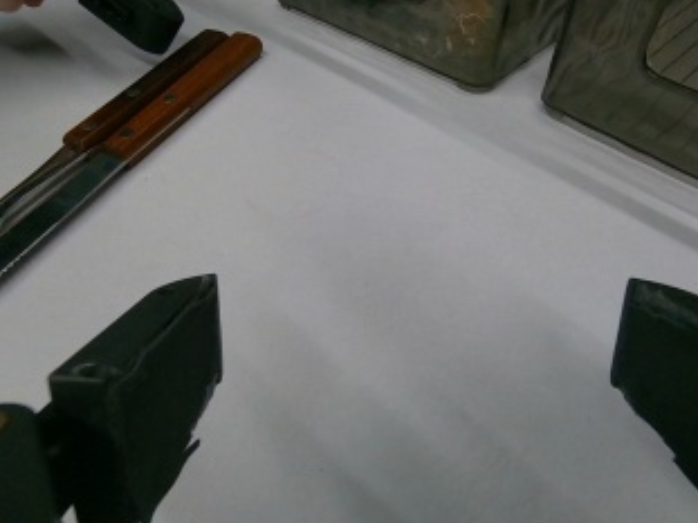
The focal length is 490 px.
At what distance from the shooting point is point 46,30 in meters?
0.285

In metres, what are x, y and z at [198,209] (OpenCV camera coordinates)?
(-0.056, -0.019, 0.185)

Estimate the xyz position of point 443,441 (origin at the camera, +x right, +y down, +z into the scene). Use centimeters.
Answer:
(2.5, 4.7, 12.6)

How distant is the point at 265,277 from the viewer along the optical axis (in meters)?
0.163

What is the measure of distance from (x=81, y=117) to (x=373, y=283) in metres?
0.166

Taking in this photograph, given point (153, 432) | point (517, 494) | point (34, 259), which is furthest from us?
point (34, 259)

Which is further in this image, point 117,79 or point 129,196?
point 117,79

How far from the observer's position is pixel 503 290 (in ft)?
0.504

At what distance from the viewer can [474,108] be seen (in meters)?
0.213

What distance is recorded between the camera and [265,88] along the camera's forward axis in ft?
0.765

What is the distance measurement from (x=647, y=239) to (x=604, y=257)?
18mm

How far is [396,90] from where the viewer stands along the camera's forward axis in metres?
0.226

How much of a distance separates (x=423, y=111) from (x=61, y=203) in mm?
149

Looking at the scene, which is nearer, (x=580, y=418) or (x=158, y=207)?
(x=580, y=418)

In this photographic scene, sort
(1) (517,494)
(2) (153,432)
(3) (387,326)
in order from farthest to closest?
(3) (387,326), (1) (517,494), (2) (153,432)

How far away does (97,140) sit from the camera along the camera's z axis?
0.666 feet

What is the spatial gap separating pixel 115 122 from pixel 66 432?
0.585 ft

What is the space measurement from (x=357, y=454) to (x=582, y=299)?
84 millimetres

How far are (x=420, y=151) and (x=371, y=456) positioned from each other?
0.400 ft

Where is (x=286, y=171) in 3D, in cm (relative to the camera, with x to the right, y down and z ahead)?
(-2.5, -3.6, 19.5)

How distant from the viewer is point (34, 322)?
158 millimetres

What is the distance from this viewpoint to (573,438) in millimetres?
124

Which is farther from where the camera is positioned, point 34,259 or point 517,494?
point 34,259
